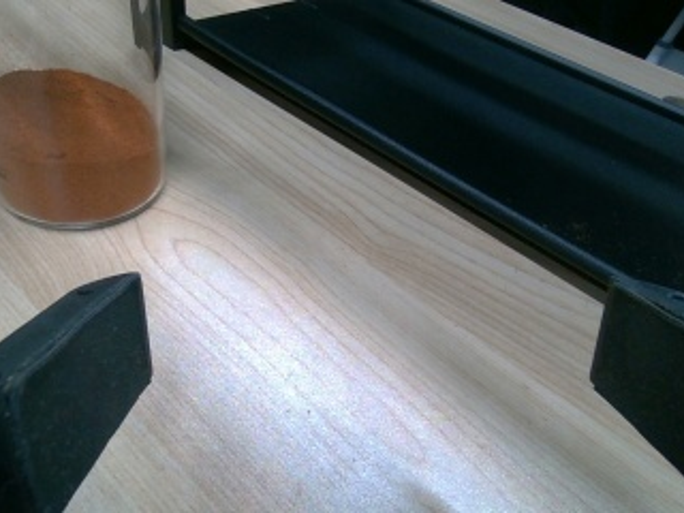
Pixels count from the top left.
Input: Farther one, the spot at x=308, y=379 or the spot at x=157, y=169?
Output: spot at x=157, y=169
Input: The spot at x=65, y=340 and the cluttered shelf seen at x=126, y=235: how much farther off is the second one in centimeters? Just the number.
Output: not in this picture
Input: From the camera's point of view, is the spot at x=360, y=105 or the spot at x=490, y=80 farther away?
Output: spot at x=490, y=80
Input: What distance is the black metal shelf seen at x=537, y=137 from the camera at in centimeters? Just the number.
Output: 34
